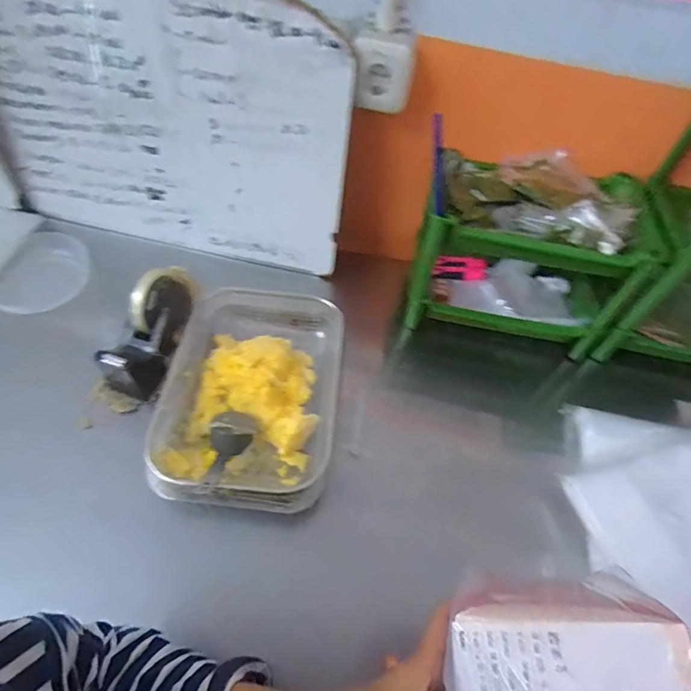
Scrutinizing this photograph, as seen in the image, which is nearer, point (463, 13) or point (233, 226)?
point (463, 13)

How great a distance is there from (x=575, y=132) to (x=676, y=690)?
2.220 ft

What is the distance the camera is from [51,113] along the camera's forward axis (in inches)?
27.67

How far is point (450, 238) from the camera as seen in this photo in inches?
21.98

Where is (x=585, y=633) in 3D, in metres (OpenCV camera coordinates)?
(0.118, 0.142, 0.214)

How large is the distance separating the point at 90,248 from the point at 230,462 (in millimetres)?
494

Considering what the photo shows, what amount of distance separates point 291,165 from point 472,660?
660mm

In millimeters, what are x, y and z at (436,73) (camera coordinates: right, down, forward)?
(120, -359, 573)

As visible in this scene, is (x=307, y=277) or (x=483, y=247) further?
(x=307, y=277)

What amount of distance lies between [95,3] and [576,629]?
916mm

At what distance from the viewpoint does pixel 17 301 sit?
26.39 inches

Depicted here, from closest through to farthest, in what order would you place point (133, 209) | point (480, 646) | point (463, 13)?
point (480, 646) < point (463, 13) < point (133, 209)

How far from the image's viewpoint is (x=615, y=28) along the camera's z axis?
1.792 feet

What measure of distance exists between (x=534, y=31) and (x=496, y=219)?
0.749 feet

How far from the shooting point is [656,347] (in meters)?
0.645

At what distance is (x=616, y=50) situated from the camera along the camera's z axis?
1.862 feet

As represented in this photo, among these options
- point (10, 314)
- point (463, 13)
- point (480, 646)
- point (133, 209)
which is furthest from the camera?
point (133, 209)

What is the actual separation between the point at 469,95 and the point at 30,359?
795 millimetres

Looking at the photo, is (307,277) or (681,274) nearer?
(681,274)

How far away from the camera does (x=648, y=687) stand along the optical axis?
0.199m

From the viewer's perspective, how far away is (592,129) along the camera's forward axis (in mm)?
636

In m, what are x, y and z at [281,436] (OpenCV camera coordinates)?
(-0.078, 0.112, 0.531)

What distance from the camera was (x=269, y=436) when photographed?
1.736ft
